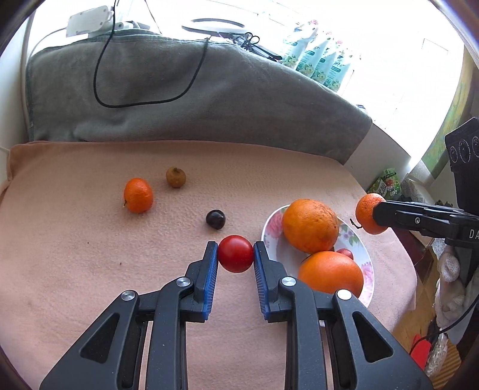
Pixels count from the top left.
range the brown fruit at (176, 177) to the mandarin at (138, 195) (cm):
6.3
which nearer the small red tomato at (235, 253) vs the brown fruit at (176, 177):
small red tomato
width of the dark plum at (215, 218) in scene (cm):
2.4
d(the grey folded blanket at (195, 96), the flowered plate at (366, 282)) (cm):
36.8
the dark plum at (215, 218) to the small red tomato at (235, 253) dist (cm):
10.9
